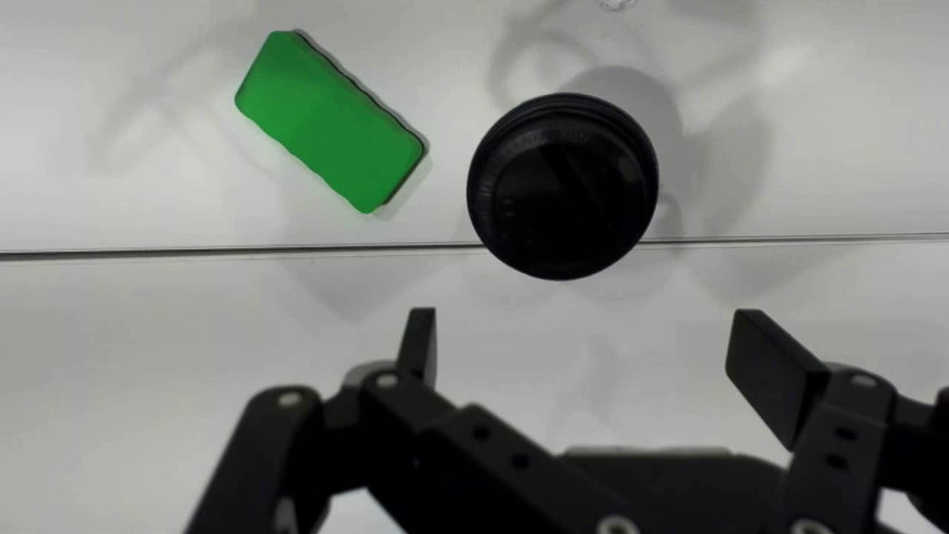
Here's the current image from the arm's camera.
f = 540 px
Operator: in this photo, which way does the black lid have to slide to end up at the green eraser: right or left?
A) left
B) right
Robot: A) left
Operator: Is the black lid too wide to fit in a gripper that opens to 4.1 cm?
A) No
B) Yes
Robot: B) Yes
Operator: The black lid is fixed in place. Closer to the camera or farther from it: which way does the green eraser have to go to reach it?
A) farther
B) closer
Robot: B) closer
